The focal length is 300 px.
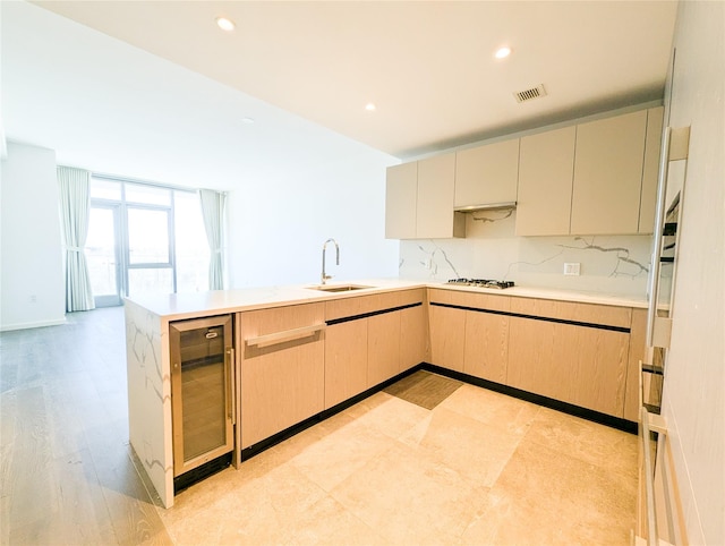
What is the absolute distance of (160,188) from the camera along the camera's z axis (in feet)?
23.3

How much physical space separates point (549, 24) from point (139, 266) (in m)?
8.02

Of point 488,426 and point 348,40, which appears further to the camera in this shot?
point 488,426

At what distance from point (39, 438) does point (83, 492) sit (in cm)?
80

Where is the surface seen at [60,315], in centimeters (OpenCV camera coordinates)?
(-504, 71, 504)

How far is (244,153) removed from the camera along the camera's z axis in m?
4.81

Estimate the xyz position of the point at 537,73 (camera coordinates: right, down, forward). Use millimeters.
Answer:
(1218, -1391, 2100)

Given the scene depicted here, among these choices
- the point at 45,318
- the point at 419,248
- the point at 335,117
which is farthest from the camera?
the point at 45,318

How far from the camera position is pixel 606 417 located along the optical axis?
7.29ft

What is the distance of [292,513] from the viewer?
1464 millimetres

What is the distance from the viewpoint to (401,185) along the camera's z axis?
3.58 meters

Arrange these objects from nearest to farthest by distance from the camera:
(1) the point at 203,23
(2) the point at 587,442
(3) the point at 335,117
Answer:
1. (1) the point at 203,23
2. (2) the point at 587,442
3. (3) the point at 335,117

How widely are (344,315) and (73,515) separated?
174 centimetres

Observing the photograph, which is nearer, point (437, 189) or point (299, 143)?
point (437, 189)

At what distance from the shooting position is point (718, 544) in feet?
1.16

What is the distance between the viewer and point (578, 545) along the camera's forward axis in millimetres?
1321

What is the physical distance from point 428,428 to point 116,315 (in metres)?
6.22

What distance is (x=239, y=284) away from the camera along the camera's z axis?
766cm

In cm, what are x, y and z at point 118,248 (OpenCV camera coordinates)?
(-526, -52, 650)

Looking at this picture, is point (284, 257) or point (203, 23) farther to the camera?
point (284, 257)

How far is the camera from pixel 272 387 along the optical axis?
1.88 m

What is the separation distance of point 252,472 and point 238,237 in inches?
264

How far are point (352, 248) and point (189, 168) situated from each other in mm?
3635
